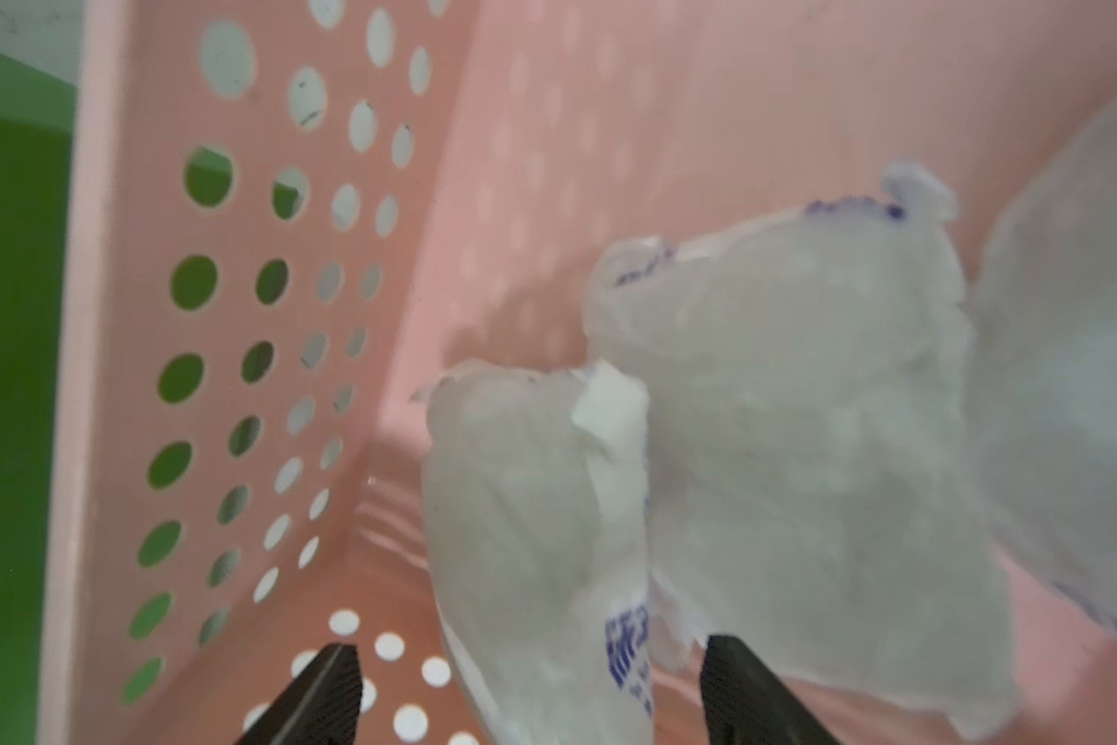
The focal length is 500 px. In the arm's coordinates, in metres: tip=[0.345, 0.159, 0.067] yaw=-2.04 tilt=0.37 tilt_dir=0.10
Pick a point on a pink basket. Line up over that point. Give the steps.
Pink basket: at (117, 412)
Going straight down, the gripper lands at: (565, 541)
Offset right in the image ≈ -0.053 m
Offset up in the image ≈ 0.049 m
Image right, in the arm's axes = (cos(yaw), sin(yaw)) = (cos(-2.04), sin(-2.04)) = (-0.452, -0.892)
Image up, in the arm's axes = (-sin(yaw), cos(yaw)) = (0.892, -0.452)
Move = offset right × image right + offset up × image up = -0.053 × (-0.452, -0.892) + 0.049 × (0.892, -0.452) = (0.068, 0.025) m
Target = tip + move = (0.345, 0.159) + (0.068, 0.025) = (0.413, 0.184) m
Distance to move = √(0.068² + 0.025²) = 0.072 m
Lined up before the move (within 0.02 m)? 0.072 ≥ 0.02, so no
